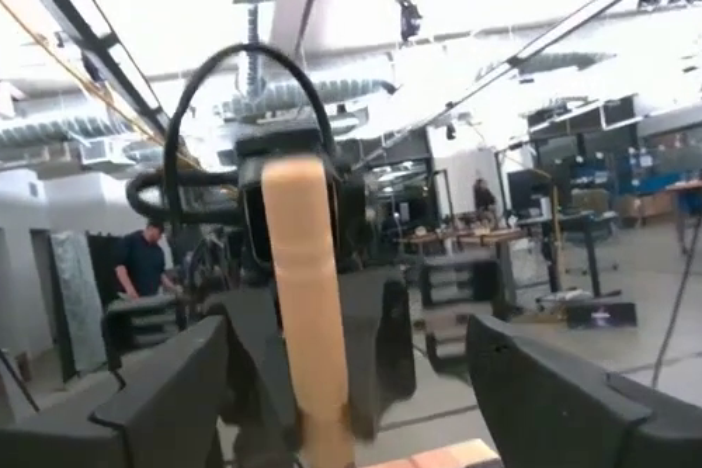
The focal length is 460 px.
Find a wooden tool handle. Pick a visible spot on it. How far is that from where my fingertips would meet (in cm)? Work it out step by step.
Where the fingertips would meet: pixel (349, 333), depth ≈ 10.9 cm
Wooden tool handle: pixel (292, 182), depth ≈ 11.0 cm
Forward = object depth − fingertip depth = 11.0 − 10.9 = 0.1 cm
Right of the fingertips ≈ -1.4 cm
Down from the fingertips ≈ -3.6 cm
Distance = √(forward² + right² + down²) = √(0.1² + (-1.4)² + (-3.6)²) = 3.9 cm
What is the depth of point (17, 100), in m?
4.463
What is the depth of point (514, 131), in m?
5.649
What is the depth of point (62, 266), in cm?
476.6
